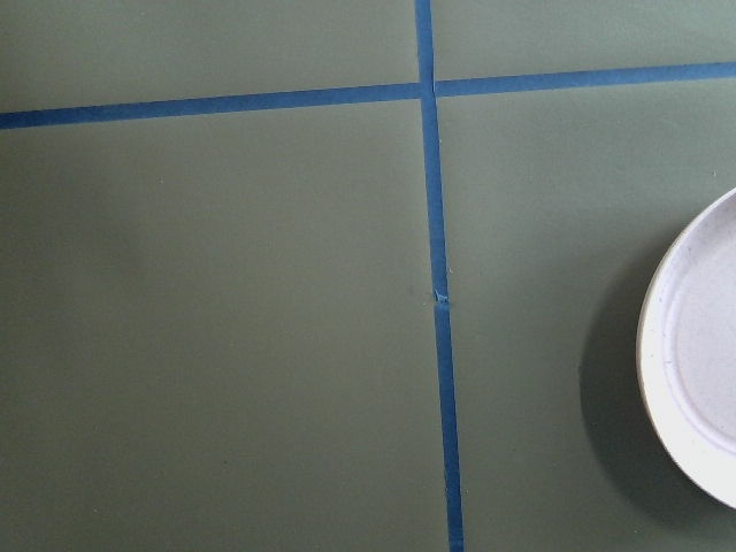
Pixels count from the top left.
How far into the scene is the spot at (672,266), counting from the camera (inches)?
Answer: 13.2 inches
I want to know how far the spot at (480,40) is from the camera. Give it in inches.
Answer: 13.4 inches
How far off is the spot at (299,36) from whoever took this picture (inches)?
Answer: 13.3 inches
Tell me how far into the scene the spot at (606,346) sits, measured from the camera. Give it in inches.
Answer: 14.1 inches
The spot at (569,43) is how far from the camera (inches)?
Answer: 13.4 inches
Is the gap between the camera and the spot at (469,45) smaller than 20 inches? Reply YES or NO.
Answer: YES
